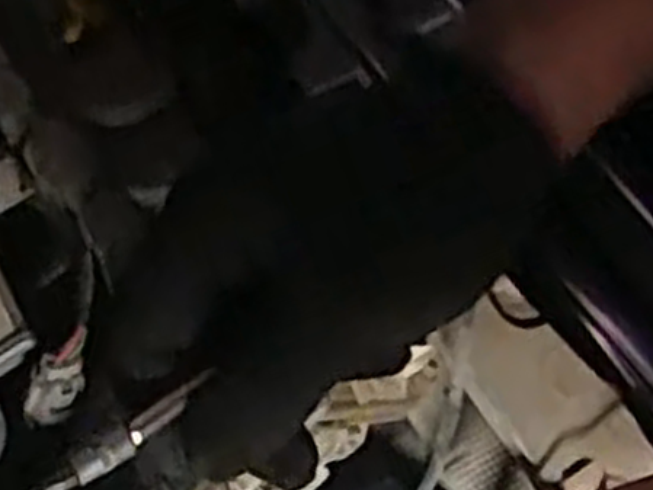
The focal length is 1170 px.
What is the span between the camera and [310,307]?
0.34 metres

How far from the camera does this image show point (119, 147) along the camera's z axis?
1.519 feet

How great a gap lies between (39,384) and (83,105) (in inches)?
5.27

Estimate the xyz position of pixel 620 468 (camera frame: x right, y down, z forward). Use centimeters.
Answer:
(12.5, 9.5, 52.2)

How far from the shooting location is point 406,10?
436mm

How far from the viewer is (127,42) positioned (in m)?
0.50

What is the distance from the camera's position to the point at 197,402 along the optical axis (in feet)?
1.08

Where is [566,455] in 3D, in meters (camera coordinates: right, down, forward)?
(0.107, 0.094, 0.545)

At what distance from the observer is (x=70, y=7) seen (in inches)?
20.16

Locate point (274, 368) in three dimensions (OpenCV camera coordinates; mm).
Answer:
(-15, 35, 336)

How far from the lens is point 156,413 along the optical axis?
32.6 cm

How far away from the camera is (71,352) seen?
42.6cm

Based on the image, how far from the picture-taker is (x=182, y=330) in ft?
1.10
